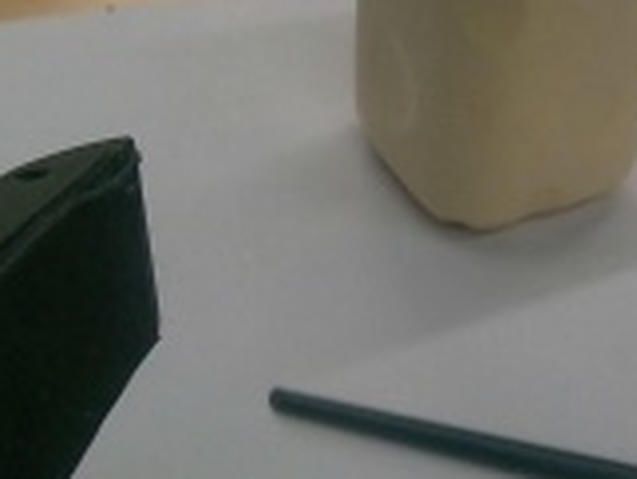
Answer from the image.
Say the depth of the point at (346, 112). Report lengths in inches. 13.0 in
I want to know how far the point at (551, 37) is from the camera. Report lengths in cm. 22.4 cm
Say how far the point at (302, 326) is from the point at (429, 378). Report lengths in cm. 3.9 cm
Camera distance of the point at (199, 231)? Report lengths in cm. 28.1 cm
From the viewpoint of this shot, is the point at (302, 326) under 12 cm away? no
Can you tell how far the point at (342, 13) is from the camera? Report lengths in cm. 38.9 cm
